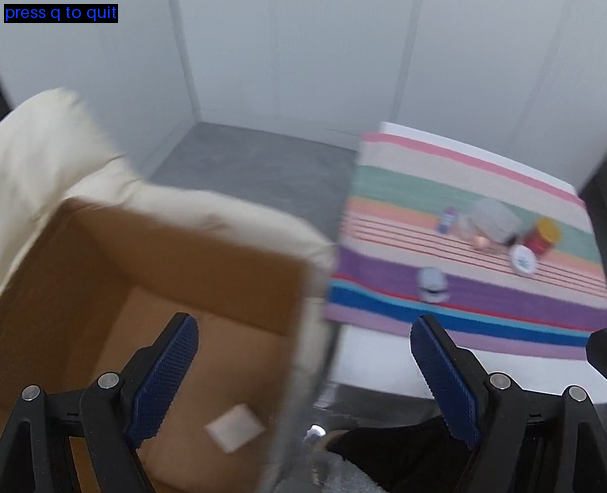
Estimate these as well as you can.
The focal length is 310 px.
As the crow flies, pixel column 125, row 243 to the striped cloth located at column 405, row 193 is 434 millimetres.
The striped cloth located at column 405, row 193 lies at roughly 503 millimetres from the camera.
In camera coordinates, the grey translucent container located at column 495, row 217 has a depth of 426 millimetres.
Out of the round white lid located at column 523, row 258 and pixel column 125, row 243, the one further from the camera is the round white lid located at column 523, row 258.
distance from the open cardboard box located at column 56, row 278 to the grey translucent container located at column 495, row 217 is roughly 631 millimetres
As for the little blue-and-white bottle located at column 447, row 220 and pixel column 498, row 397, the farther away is the little blue-and-white bottle located at column 447, row 220.
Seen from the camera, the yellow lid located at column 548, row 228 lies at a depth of 396 millimetres.
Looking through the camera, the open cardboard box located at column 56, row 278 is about 278 millimetres away.
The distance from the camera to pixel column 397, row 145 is 571 millimetres.
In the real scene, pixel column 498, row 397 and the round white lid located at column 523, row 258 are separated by 474 millimetres, point to point.
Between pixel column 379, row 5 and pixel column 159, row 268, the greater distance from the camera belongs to pixel column 379, row 5.
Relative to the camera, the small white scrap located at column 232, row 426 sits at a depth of 334 millimetres.
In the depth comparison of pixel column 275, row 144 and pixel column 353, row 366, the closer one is pixel column 353, row 366.
